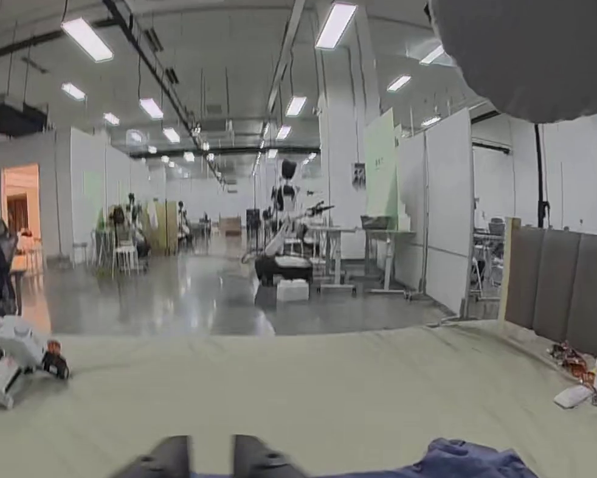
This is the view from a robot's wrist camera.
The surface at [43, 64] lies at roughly 16.5 ft from the camera.
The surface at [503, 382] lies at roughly 2.3 ft from the camera.
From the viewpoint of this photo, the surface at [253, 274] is 16.2 ft away.
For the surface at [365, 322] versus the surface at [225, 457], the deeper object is the surface at [365, 322].
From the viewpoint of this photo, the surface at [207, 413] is 1.9 ft away.
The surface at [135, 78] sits 20.3 ft from the camera.
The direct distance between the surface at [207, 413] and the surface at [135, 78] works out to 24.3 ft.
